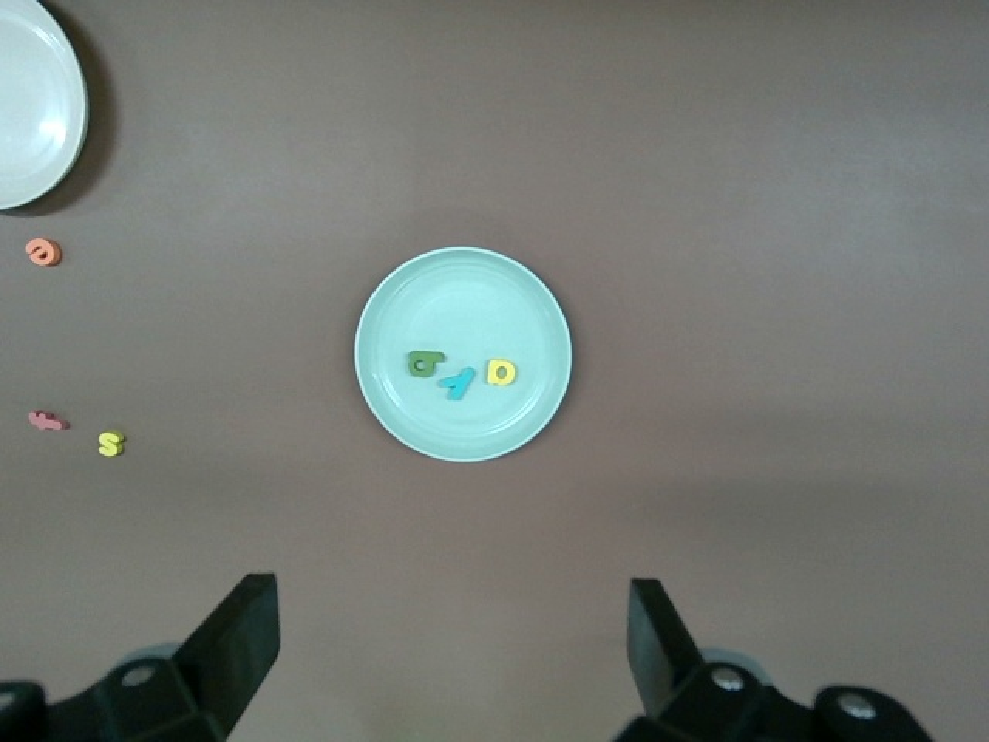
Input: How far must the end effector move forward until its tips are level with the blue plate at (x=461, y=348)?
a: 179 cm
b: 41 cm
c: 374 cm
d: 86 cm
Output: b: 41 cm
